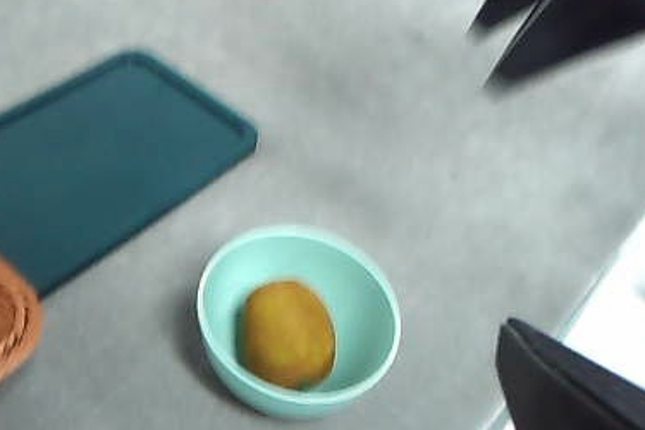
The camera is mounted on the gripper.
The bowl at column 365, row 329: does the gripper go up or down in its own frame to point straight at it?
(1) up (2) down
2
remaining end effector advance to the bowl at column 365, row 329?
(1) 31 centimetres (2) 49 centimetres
1
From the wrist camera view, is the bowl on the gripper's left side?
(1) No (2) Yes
1
